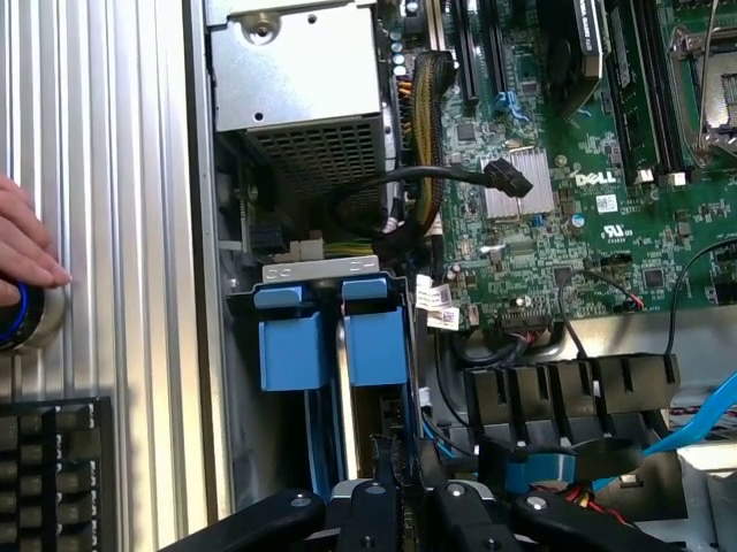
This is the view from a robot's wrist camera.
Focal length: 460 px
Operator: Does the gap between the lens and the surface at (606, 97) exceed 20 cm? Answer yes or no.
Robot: yes
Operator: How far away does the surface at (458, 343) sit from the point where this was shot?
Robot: 29.9 cm
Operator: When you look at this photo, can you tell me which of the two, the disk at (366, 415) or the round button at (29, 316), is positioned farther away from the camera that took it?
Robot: the round button
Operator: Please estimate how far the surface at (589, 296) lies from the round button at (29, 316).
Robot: 38.8 cm
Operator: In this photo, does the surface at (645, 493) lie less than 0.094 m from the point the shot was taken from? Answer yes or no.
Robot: no
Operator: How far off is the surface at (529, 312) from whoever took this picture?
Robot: 30.0 cm
